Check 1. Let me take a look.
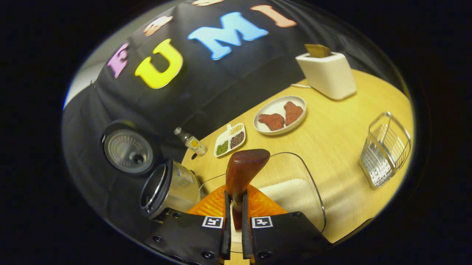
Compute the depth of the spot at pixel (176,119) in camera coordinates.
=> approximately 67.5 cm
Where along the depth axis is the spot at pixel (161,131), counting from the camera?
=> approximately 70.2 cm
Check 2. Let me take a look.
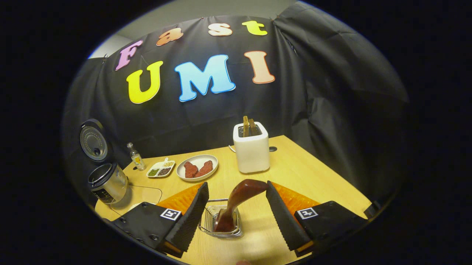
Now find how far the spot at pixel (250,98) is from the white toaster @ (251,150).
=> approximately 47.8 cm
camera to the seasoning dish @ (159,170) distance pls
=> approximately 49.8 cm
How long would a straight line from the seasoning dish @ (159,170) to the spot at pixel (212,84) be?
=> approximately 64.9 cm
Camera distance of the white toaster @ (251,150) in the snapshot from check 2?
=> approximately 36.5 cm
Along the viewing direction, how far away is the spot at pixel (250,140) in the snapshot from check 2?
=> approximately 35.1 cm
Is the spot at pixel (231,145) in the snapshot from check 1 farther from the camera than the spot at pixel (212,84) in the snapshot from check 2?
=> no
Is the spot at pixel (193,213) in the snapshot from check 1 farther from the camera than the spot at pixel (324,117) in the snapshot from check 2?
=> no
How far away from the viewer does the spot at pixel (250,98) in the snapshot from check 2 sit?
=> approximately 71.1 cm
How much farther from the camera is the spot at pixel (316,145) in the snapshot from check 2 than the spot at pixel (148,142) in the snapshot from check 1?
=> 32.3 cm
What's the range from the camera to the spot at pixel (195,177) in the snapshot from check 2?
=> approximately 41.9 cm
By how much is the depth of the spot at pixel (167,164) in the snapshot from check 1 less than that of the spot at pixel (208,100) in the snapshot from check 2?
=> 38.9 cm
